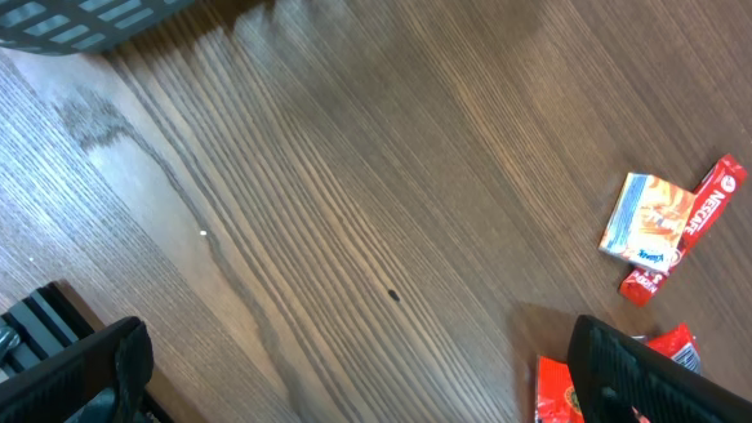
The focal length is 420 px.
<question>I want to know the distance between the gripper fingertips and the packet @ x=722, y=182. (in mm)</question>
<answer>About 434 millimetres.</answer>
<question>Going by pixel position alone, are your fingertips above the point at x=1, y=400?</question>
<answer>Yes.</answer>
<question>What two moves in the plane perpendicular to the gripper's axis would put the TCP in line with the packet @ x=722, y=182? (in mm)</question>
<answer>328 millimetres to the right / 85 millimetres down.</answer>
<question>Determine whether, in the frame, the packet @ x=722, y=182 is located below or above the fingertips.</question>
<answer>Above.</answer>
